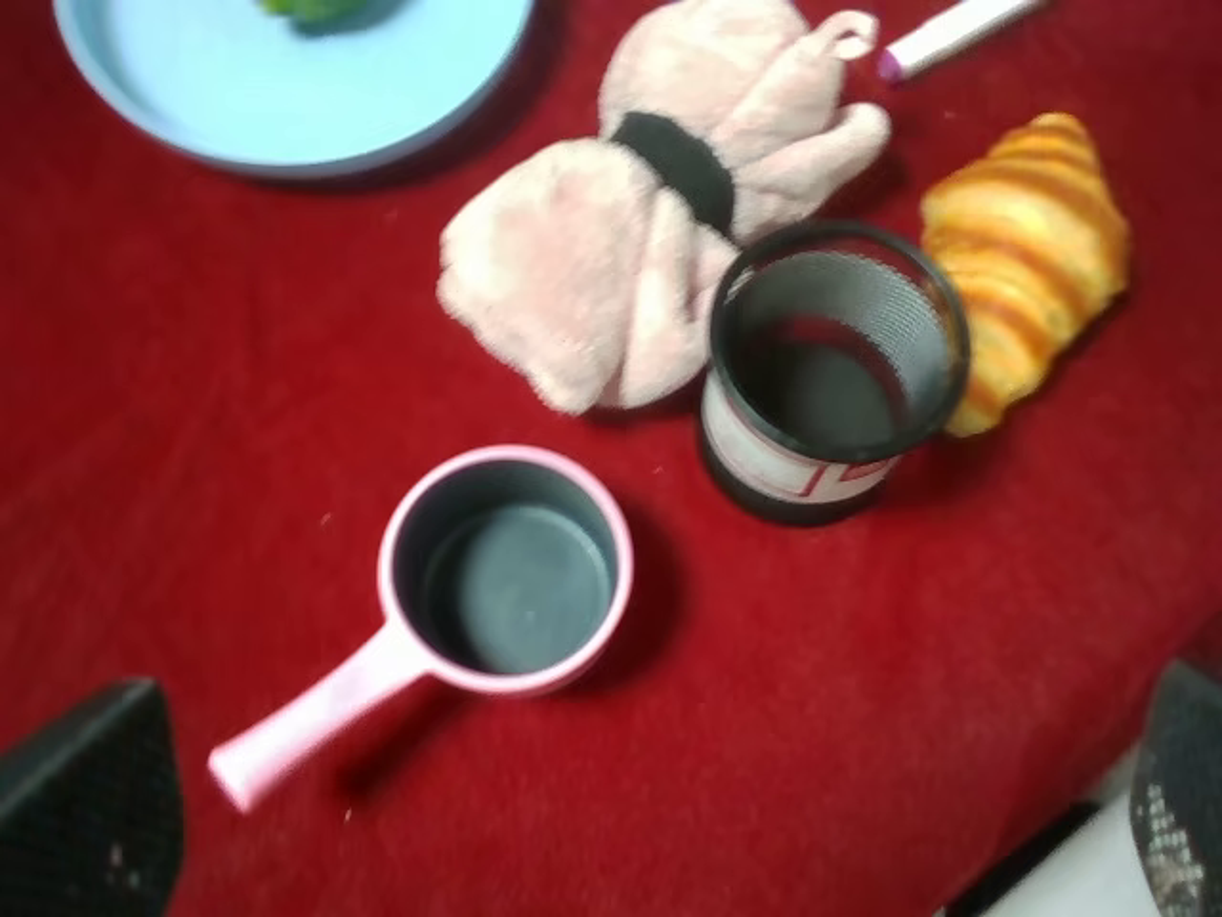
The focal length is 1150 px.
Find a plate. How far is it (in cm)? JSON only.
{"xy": [230, 96], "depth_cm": 51.5}
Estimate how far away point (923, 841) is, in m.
0.432
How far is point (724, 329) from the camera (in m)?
0.407
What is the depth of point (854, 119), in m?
0.473
